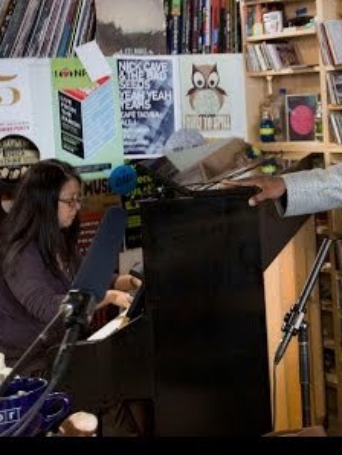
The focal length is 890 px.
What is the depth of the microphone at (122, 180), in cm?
428.5
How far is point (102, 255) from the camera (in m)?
1.24
